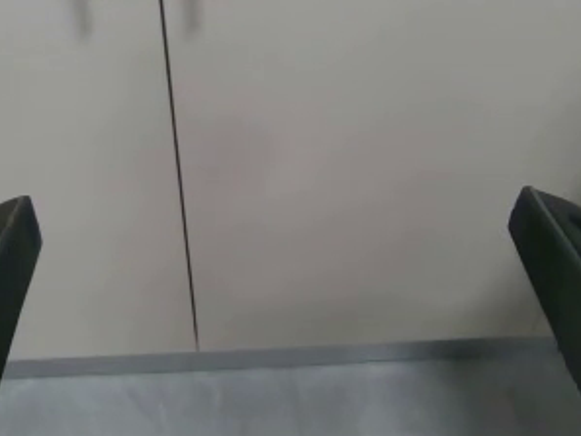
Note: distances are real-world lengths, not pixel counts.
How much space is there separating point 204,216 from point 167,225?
0.038 m

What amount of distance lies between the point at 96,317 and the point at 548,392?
1.910 ft

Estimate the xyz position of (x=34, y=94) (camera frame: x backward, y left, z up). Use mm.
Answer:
(-501, 208, 100)

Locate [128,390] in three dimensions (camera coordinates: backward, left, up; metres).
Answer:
(-0.806, 0.213, -0.224)

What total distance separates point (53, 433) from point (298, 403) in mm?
309

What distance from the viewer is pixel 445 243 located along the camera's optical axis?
667 mm

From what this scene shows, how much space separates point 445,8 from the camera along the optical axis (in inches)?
19.61

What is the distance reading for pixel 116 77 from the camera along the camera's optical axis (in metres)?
0.500

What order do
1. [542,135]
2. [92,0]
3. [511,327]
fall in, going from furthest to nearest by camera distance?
[511,327]
[542,135]
[92,0]

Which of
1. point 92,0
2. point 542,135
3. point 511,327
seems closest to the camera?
point 92,0

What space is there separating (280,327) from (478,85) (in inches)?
13.41

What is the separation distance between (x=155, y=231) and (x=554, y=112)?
0.376 metres

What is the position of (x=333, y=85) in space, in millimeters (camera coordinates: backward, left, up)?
(-529, -33, 109)

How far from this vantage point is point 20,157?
538 mm

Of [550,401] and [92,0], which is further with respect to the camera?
[550,401]

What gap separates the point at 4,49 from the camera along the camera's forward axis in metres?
0.473

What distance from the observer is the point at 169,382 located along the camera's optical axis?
81.7cm

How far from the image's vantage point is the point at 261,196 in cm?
59.8

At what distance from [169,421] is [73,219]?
32.1 cm

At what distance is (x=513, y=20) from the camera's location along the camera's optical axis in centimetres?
51.2

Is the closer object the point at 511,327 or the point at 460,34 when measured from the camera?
the point at 460,34

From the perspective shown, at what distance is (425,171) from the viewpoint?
0.601 metres

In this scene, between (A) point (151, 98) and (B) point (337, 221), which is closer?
(A) point (151, 98)
